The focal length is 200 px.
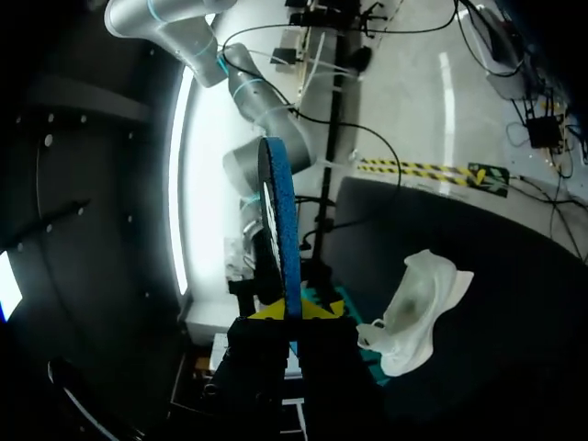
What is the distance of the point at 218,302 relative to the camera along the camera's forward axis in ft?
11.939

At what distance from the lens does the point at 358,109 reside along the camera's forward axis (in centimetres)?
209.1

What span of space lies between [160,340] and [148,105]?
4066 millimetres

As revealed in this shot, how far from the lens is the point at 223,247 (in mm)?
3226

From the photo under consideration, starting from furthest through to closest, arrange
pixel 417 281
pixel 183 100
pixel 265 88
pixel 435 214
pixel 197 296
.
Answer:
pixel 197 296
pixel 183 100
pixel 265 88
pixel 435 214
pixel 417 281

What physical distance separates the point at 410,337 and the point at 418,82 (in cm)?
176.3

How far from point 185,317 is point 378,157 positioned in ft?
13.487

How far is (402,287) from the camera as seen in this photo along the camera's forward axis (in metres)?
0.273

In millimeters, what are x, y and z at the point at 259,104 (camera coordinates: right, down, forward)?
(-71, -247, 334)

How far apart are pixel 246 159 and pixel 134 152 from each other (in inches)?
125.12

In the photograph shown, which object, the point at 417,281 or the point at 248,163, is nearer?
the point at 417,281

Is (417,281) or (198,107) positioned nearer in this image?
(417,281)

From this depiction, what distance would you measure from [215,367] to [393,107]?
4.098m

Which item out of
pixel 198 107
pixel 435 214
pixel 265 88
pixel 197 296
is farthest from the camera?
pixel 197 296

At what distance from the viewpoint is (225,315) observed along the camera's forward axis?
10.945 feet

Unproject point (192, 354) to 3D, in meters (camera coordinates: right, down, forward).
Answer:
(-2.143, 2.698, 2.996)

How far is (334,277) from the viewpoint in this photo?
0.784 metres

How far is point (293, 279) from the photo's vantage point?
0.266 feet

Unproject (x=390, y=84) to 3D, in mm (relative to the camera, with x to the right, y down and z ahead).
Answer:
(959, -1400, 1375)

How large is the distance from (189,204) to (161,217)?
60.7cm

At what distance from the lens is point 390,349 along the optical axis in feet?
0.764

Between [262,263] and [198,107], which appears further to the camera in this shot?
[198,107]

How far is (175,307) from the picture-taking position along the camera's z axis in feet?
10.314
